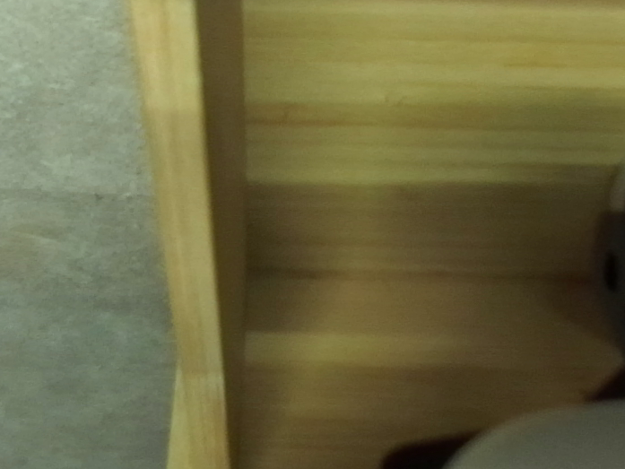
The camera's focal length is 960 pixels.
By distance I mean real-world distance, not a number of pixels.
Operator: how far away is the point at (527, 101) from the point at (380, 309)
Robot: Approximately 6.3 centimeters.
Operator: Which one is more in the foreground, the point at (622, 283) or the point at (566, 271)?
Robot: The point at (622, 283).
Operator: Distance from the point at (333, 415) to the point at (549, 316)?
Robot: Approximately 5.7 centimeters.
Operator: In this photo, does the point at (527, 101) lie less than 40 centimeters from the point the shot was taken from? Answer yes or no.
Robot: Yes.
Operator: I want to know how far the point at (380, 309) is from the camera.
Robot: Approximately 22.5 centimeters.
